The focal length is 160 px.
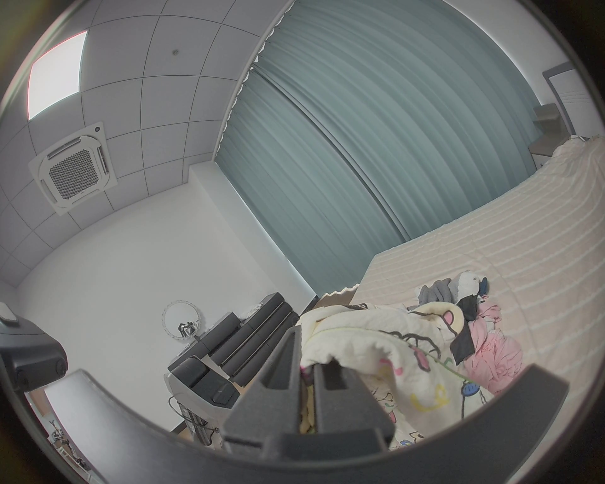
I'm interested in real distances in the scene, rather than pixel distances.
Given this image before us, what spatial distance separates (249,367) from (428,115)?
2908 mm

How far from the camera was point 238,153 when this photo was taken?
2039 mm

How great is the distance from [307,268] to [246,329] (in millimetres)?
1144

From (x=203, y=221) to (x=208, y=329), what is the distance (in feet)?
5.259

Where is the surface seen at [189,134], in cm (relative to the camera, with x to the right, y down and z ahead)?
(-150.0, -142.5, 163.8)

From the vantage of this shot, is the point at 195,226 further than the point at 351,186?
Yes

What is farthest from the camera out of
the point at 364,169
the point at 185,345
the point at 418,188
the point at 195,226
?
the point at 195,226

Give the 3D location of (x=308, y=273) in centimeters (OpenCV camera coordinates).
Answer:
(9.1, 46.5, 235.8)

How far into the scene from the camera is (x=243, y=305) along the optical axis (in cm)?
216.6

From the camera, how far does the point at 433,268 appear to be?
68.2 cm

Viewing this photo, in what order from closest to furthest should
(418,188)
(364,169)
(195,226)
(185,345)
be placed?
(418,188) → (364,169) → (185,345) → (195,226)

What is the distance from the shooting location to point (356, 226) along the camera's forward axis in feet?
5.178

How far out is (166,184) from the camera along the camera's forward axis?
80.55 inches

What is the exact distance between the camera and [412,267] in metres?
0.826

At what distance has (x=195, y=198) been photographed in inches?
94.11

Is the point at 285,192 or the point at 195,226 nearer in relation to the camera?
the point at 285,192

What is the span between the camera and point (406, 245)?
1.087m

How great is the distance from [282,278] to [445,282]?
6.772ft

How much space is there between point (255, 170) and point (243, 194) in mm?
517

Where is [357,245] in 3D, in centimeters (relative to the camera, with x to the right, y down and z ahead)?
(58.4, 4.0, 167.0)

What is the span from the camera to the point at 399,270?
2.962ft

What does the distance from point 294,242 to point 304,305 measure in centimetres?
95.5

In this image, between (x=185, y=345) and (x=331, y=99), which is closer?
(x=331, y=99)
